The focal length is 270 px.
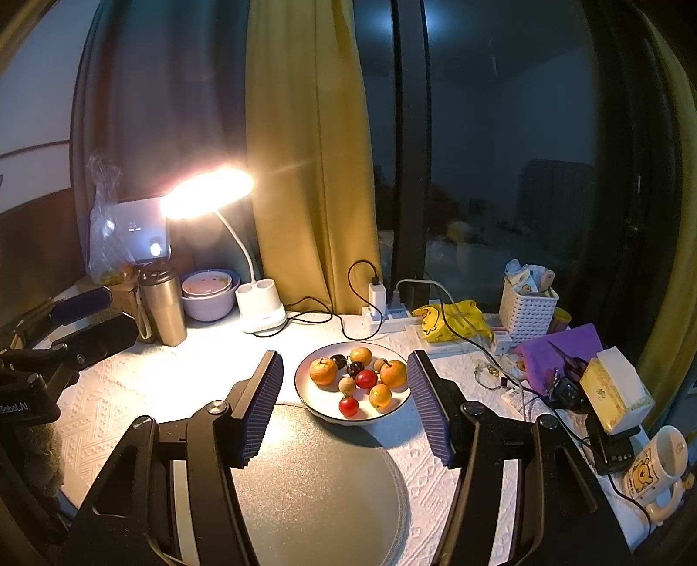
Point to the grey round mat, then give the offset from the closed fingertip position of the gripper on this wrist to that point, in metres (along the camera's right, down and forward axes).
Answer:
(318, 479), offset (-0.031, 0.189, 0.121)

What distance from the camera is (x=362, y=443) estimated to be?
0.300m

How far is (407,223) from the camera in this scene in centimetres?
55.8

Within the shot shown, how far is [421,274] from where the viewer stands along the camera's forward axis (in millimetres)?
602

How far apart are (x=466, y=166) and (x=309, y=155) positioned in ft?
1.117

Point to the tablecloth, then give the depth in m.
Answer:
(174, 370), 0.401 m

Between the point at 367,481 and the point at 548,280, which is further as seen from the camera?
the point at 548,280

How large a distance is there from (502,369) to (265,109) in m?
0.611

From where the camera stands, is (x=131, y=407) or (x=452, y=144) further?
(x=452, y=144)

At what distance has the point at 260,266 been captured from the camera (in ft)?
1.976

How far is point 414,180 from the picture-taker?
1.700ft

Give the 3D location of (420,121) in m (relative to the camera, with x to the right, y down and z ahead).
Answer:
(0.155, -0.337, 0.462)

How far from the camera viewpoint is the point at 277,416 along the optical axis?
0.339 metres

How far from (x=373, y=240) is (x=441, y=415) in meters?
0.446

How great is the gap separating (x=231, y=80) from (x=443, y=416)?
2.076 ft

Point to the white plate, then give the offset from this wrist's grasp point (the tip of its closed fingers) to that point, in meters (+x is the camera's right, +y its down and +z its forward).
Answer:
(305, 392), offset (-0.059, 0.121, 0.241)

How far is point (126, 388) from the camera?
335 mm

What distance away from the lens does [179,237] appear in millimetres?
578

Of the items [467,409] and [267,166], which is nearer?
[467,409]

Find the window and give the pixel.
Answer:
[514, 174]

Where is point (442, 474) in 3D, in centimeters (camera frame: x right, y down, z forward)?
(11.7, 22.7, 24.7)
